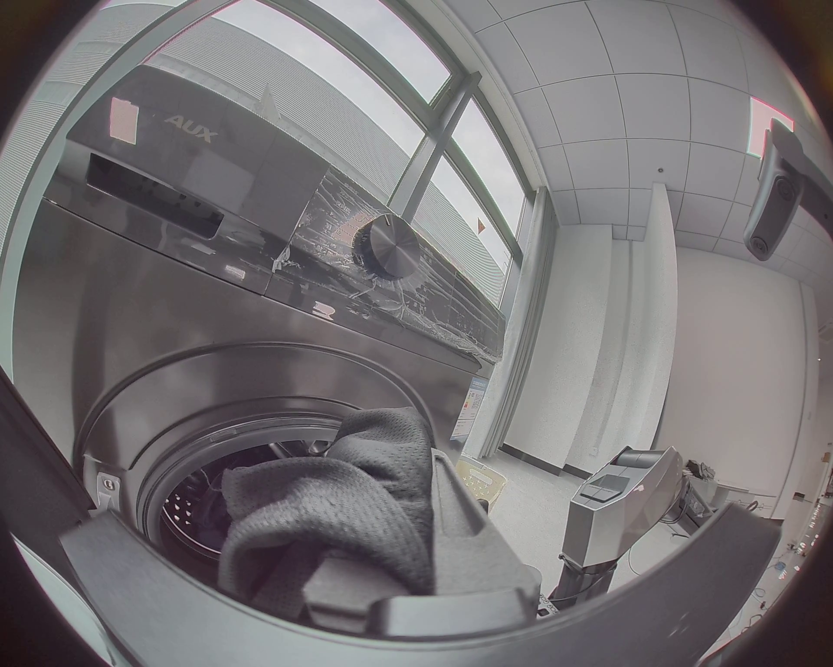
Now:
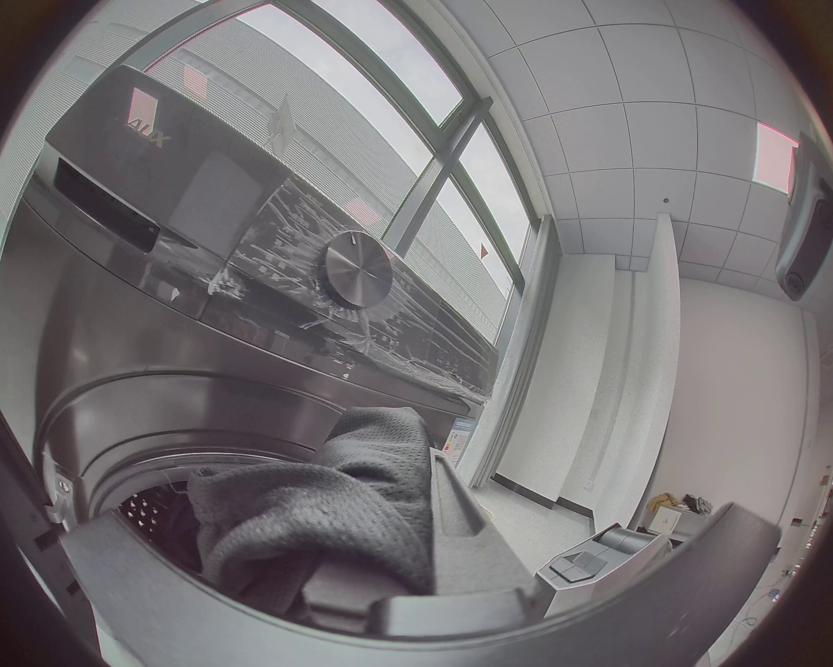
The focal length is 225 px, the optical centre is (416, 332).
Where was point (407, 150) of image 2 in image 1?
[397, 130]
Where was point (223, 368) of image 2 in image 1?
[286, 336]
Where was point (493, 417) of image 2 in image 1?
[498, 388]
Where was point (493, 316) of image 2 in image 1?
[493, 291]
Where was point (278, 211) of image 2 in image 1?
[325, 199]
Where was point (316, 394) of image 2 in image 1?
[362, 355]
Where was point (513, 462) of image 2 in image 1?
[520, 430]
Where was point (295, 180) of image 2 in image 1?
[333, 171]
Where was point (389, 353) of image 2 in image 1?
[419, 317]
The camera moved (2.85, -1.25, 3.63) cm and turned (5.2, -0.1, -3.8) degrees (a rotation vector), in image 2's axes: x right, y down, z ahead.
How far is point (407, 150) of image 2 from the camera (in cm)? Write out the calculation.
Same point in image 1: (397, 130)
Lens distortion: too large to triangulate
Depth ≈ 105.2 cm
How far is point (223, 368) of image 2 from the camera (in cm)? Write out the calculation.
Same point in image 1: (286, 336)
Lens distortion: too large to triangulate
Depth ≈ 12.0 cm
